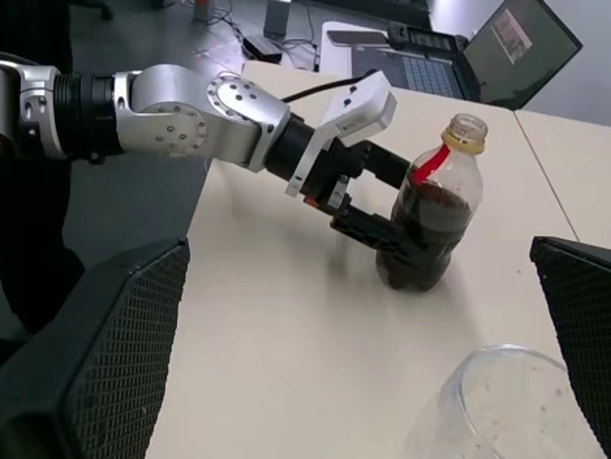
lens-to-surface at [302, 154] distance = 38 centimeters
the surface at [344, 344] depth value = 39 centimeters
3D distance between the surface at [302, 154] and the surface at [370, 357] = 16 centimeters
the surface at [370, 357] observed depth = 39 centimeters
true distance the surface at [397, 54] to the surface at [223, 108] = 71 centimeters
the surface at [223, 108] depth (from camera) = 36 centimeters
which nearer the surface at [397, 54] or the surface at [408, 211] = The surface at [408, 211]
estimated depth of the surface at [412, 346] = 40 centimeters
